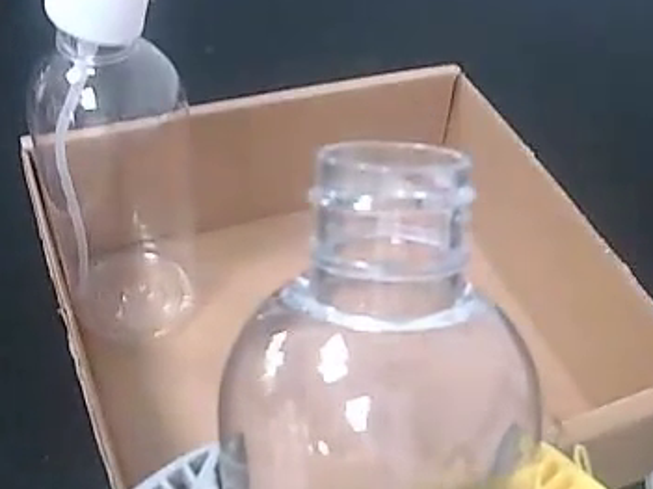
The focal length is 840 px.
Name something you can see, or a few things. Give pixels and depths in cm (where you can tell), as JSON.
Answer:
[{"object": "capped bottle", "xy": [106, 153], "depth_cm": 21.6}, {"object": "box floor", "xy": [246, 259], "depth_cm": 31.2}, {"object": "uncapped clear bottle", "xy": [380, 434]}]

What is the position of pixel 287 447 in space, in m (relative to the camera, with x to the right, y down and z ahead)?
(-0.005, 0.025, 0.104)

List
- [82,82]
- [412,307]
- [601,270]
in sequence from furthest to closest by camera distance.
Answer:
[601,270]
[82,82]
[412,307]

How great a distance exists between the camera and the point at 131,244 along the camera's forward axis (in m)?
0.24

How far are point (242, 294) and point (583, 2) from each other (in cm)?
27.6

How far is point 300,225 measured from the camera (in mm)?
328

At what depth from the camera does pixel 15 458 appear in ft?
0.82

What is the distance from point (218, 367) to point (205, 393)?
11 millimetres

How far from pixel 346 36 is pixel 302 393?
34.2 centimetres

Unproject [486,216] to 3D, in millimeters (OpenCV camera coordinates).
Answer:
(58, -10, 309)

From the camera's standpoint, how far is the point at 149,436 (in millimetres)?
260

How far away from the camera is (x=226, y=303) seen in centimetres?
29.8

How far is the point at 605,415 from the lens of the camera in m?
0.20

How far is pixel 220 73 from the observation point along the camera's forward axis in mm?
393

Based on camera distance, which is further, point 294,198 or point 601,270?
point 294,198

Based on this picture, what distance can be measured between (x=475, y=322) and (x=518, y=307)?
20.0 centimetres

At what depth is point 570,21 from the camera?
1.481 ft

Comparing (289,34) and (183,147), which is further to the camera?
(289,34)
